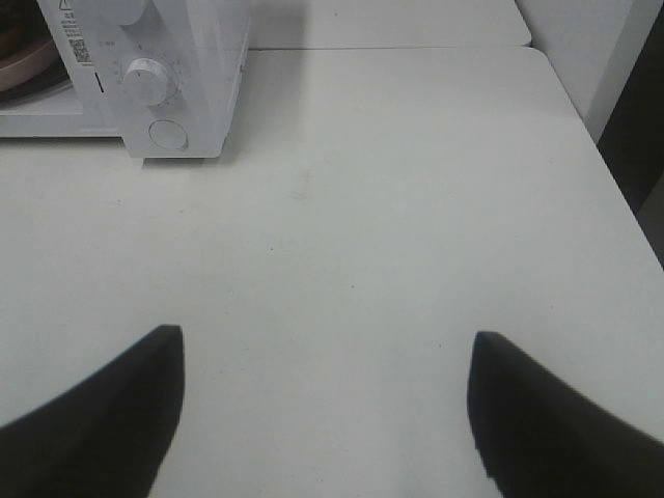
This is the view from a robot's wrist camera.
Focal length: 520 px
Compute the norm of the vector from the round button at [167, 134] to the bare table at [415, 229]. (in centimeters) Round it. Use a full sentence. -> The bare table at [415, 229] lies at a distance from the round button at [167, 134] of about 25 cm.
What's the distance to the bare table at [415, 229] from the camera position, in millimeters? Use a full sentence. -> Measured from the camera, the bare table at [415, 229] is 459 mm away.
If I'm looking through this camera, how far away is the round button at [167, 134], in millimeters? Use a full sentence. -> In camera coordinates, the round button at [167, 134] has a depth of 493 mm.
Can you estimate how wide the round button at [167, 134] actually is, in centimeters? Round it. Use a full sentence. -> The estimated width of the round button at [167, 134] is 3 cm.
